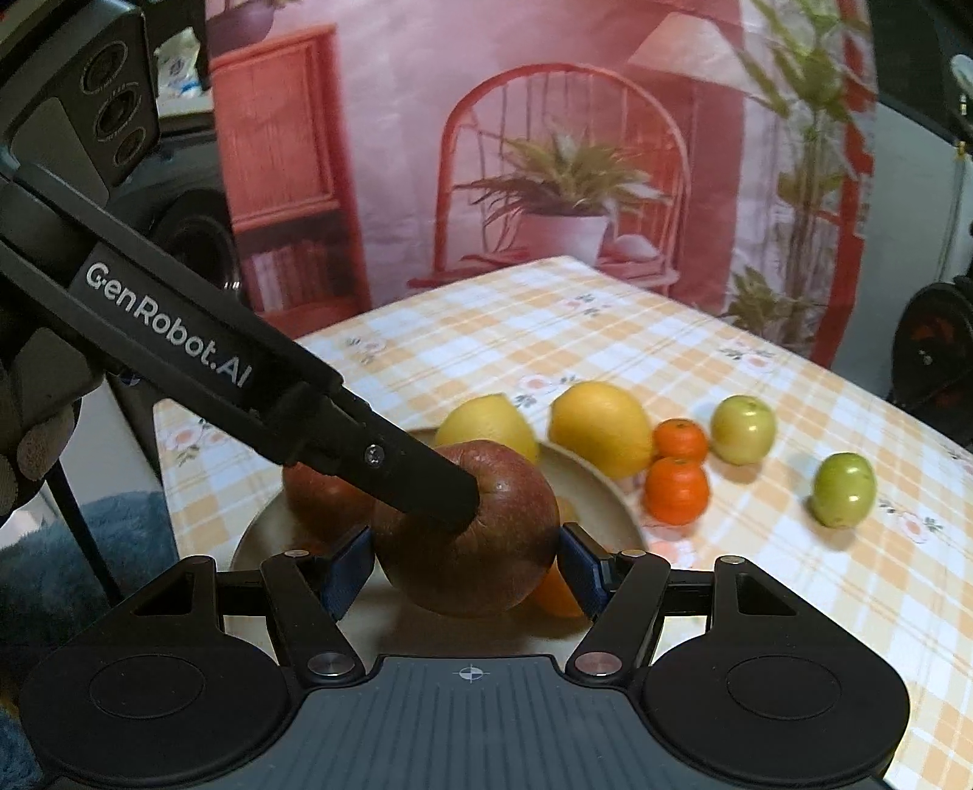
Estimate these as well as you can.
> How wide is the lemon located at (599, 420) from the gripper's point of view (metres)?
Close to 0.063 metres.
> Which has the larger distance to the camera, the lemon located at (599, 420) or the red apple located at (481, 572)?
I think the lemon.
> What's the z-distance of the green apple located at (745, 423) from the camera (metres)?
I'd estimate 0.244 metres.
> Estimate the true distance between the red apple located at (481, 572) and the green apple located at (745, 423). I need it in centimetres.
approx 21.2 centimetres
